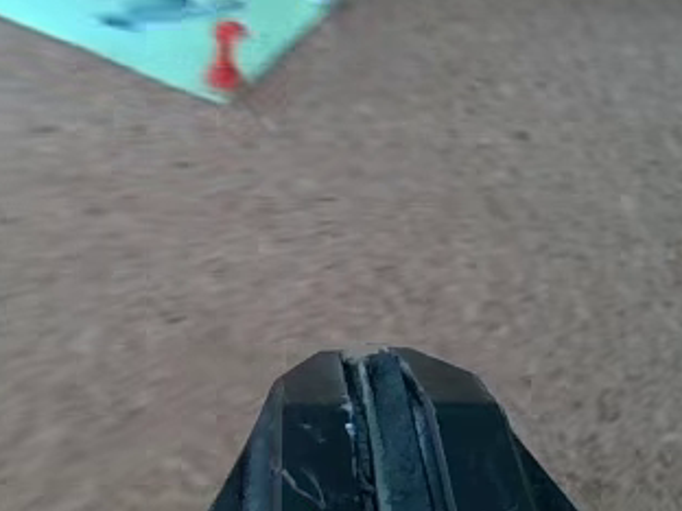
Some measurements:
Query: Please tell me whether the point at (169,295) or the point at (619,55) is farther from the camera. Format: JSON
Result: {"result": "point at (619,55)"}
Query: The point at (267,158) is how far from the camera (m)? Format: JSON
Result: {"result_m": 0.171}
Query: Where along the depth axis is the point at (140,304), counting from the camera (m)? Format: JSON
Result: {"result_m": 0.143}
Query: What distance is the point at (110,127) from the camera at (m)? Format: JSON
Result: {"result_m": 0.174}
